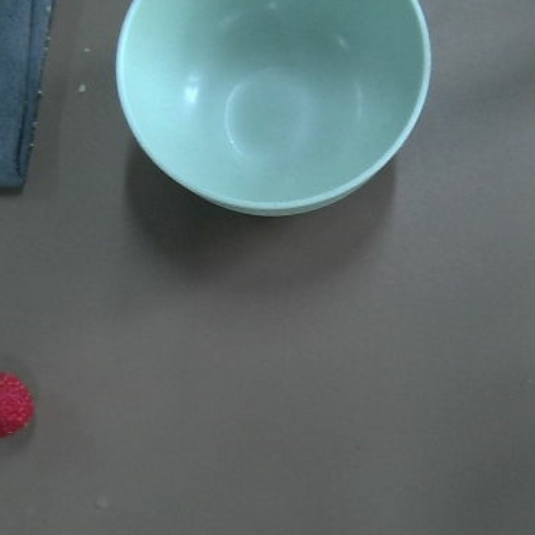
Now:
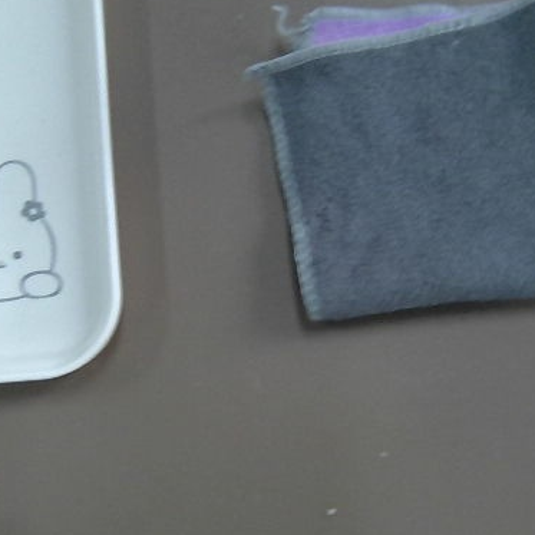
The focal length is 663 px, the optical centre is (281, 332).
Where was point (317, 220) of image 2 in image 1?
out of view
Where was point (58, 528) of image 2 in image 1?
out of view
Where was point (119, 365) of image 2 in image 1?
out of view
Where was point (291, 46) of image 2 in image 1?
out of view
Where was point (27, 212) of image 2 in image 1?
out of view
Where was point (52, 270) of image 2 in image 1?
out of view
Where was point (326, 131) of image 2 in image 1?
out of view
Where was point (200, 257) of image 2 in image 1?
out of view
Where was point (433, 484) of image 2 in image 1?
out of view
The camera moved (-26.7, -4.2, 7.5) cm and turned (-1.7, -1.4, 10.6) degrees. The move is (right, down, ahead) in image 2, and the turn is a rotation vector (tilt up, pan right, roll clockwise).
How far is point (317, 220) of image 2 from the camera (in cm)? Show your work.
Match in image 1: out of view, so can't triangulate
Depth by eye: about 26.9 cm
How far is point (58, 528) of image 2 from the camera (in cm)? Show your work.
Match in image 1: out of view, so can't triangulate
Depth by eye: about 27.9 cm
